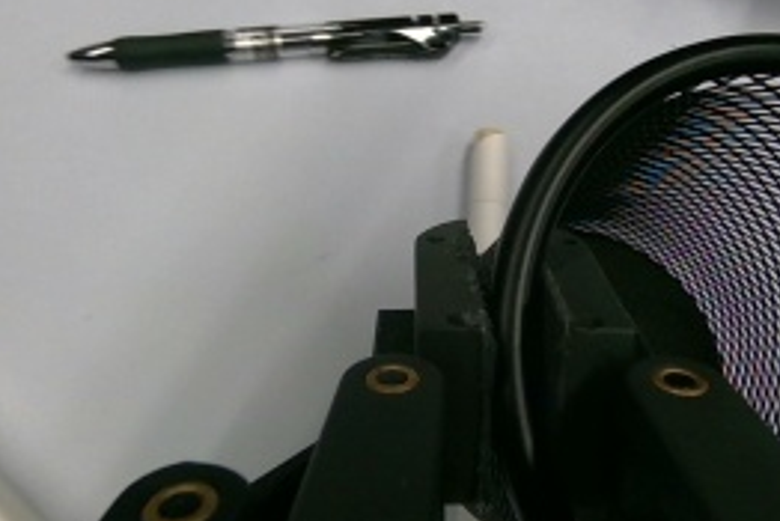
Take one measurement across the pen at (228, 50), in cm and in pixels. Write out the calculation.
True size: about 14.7 cm
Edge pixels: (73, 62), (474, 33)
Apparent size = sqrt((474 - 73)^2 + (62 - 33)^2) = 402 px
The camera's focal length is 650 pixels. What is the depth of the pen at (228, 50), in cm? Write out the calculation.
Distance = focal length * true size / apparent size = 650 * 14.7 / 402 = 23.8 cm
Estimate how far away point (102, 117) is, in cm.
22.7
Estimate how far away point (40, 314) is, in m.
0.201
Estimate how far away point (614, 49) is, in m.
0.256
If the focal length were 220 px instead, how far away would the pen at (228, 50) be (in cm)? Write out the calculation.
Distance = focal length * true size / apparent size = 220 * 14.7 / 402 = 8.0 cm
